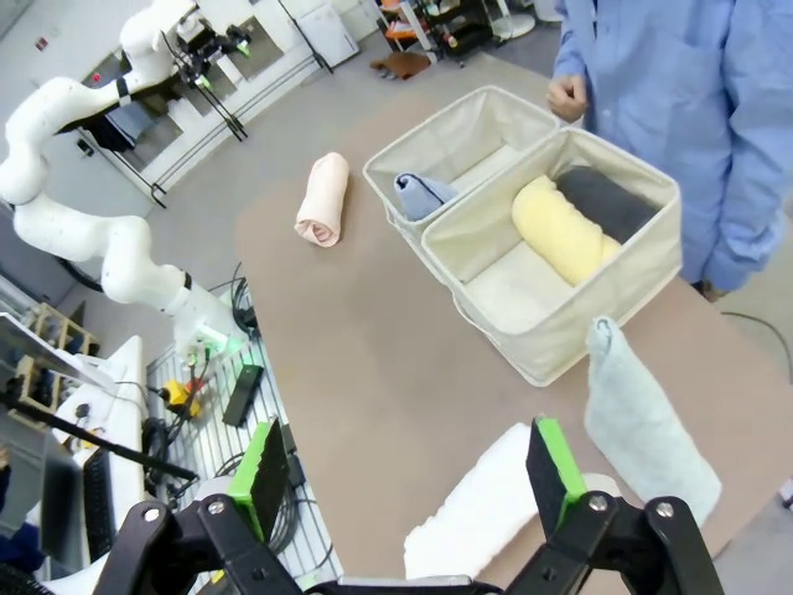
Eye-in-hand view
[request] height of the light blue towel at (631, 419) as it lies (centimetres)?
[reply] About 20.3 centimetres
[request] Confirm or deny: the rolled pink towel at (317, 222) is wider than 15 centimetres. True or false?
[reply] False
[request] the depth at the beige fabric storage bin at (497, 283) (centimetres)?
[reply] About 65.7 centimetres
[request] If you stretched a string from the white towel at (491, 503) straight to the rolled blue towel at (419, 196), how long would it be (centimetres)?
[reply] About 39.8 centimetres
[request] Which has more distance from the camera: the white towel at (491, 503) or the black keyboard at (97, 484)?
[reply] The black keyboard
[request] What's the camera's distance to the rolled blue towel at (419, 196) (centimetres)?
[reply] About 59.8 centimetres
